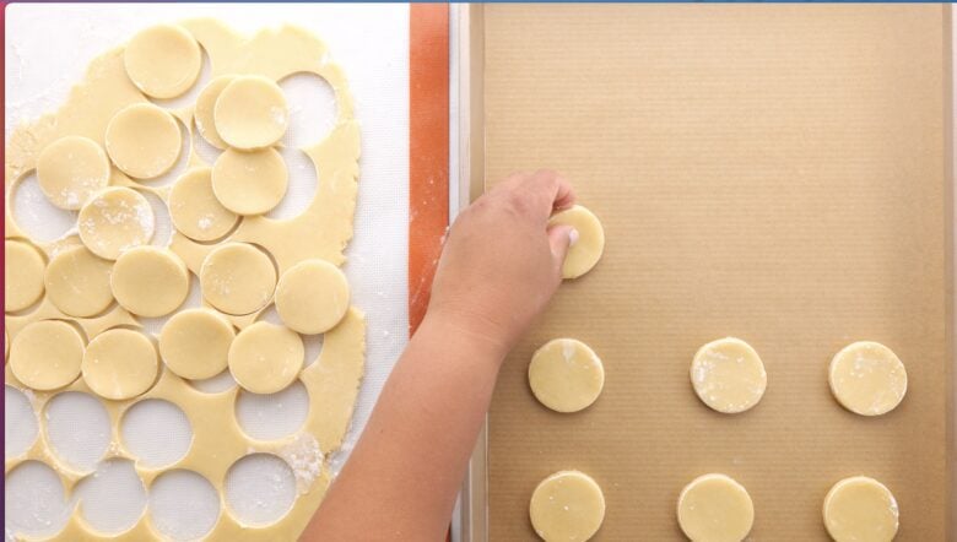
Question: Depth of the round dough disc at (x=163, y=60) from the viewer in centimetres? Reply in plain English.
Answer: Approximately 72.2 centimeters.

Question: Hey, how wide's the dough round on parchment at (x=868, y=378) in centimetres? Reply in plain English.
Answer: Around 5.2 centimeters, I'd say.

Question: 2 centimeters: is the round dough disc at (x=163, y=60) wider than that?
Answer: yes

